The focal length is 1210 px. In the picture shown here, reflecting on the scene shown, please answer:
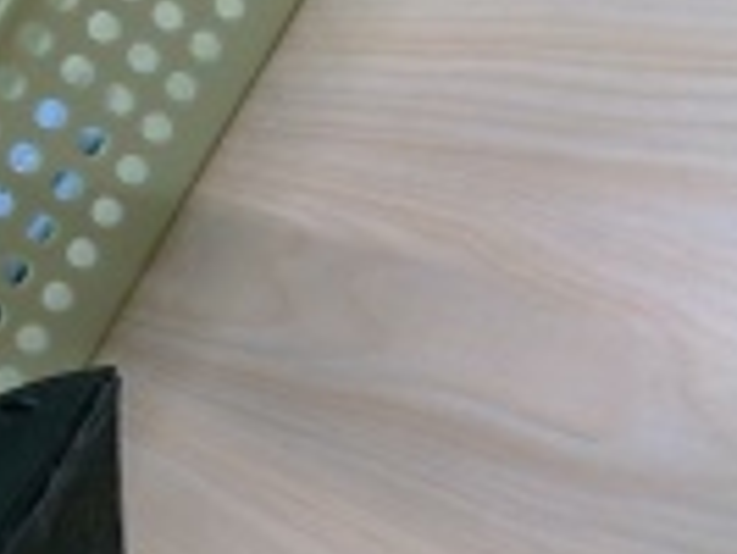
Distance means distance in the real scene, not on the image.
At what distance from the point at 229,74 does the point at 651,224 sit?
180mm

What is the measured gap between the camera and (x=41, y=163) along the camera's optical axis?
1.161ft

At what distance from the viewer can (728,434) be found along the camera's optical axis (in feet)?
0.688

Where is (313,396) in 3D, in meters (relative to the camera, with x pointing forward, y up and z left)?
(0.295, -0.029, 0.014)

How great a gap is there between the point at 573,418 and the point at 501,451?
17 mm

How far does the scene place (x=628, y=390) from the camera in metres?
0.229

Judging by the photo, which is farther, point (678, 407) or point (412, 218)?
point (412, 218)

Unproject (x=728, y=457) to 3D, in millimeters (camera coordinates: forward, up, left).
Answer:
(207, -31, -62)

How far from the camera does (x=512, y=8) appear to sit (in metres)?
0.317

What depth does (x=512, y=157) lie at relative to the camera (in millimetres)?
287

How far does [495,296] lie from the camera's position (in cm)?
26.7

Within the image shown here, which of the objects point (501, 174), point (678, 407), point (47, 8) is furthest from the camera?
point (47, 8)

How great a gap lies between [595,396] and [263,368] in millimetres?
108

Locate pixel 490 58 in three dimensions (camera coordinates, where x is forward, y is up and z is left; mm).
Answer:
(313, 55, -31)

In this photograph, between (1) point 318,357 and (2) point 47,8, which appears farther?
(2) point 47,8

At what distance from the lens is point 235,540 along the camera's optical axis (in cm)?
28.8

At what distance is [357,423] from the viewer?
27.8 centimetres

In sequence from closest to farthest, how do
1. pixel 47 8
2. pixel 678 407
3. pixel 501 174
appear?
pixel 678 407, pixel 501 174, pixel 47 8

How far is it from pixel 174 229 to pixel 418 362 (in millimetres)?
136

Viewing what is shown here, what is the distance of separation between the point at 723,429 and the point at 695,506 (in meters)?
0.015

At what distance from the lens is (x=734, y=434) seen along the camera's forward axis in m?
0.209

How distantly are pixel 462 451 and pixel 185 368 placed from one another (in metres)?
0.114
